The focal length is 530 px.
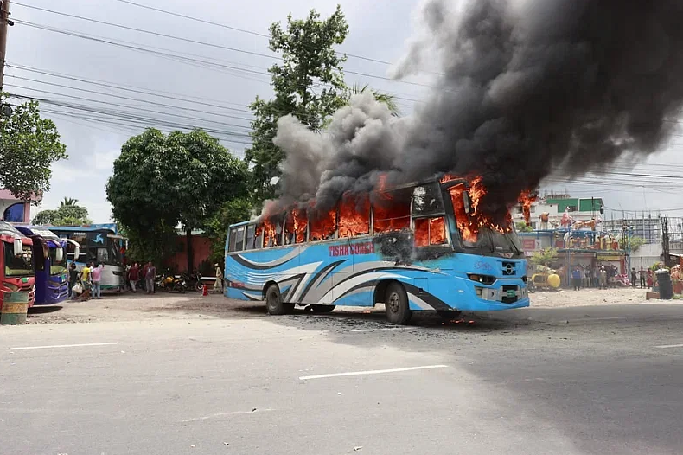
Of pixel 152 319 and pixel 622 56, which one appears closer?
pixel 622 56

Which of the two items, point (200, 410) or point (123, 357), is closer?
point (200, 410)

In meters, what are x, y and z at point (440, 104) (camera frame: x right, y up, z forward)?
(2.26, 2.81, 12.09)

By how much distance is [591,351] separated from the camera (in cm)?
825

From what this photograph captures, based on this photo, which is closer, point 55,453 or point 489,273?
point 55,453

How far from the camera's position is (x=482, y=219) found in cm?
1093

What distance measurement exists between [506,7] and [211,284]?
70.7 feet

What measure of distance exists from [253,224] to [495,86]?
8571 mm

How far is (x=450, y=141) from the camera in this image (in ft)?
38.2

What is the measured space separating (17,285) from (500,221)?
12.2 m

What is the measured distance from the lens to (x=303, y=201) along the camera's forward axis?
14.2 m

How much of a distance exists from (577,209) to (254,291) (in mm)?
64323

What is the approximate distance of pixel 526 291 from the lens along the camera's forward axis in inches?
445

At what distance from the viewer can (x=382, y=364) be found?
7.15 meters

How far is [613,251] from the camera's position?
33.1m

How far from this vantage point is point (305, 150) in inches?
578

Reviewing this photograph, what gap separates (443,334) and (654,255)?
48.5m

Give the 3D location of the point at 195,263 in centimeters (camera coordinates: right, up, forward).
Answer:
(-905, -223, 3297)

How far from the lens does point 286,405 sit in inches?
201

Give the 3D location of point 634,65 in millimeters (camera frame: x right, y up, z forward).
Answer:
(6065, 3359, 10992)

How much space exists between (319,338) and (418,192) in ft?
12.3

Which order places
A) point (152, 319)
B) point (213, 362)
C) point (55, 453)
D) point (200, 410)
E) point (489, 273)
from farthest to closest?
point (152, 319), point (489, 273), point (213, 362), point (200, 410), point (55, 453)

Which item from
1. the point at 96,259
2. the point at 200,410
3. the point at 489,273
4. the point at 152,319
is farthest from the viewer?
the point at 96,259
